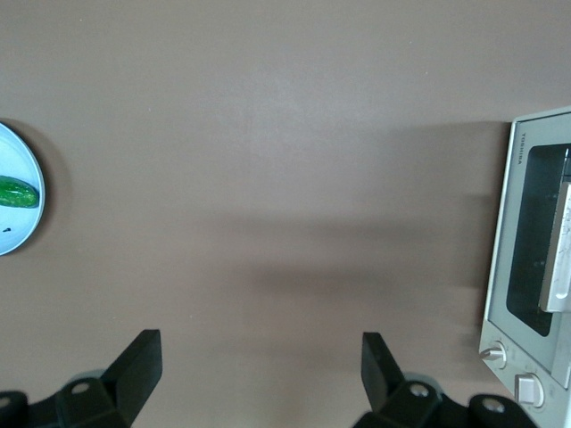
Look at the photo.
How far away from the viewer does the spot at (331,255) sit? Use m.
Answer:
0.547m
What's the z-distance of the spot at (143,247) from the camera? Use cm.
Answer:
55.9cm
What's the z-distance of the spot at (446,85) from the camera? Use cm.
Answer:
50.0cm
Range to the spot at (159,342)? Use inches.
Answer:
5.4in
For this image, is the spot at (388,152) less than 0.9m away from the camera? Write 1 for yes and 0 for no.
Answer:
1
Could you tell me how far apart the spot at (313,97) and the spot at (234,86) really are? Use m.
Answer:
0.120m
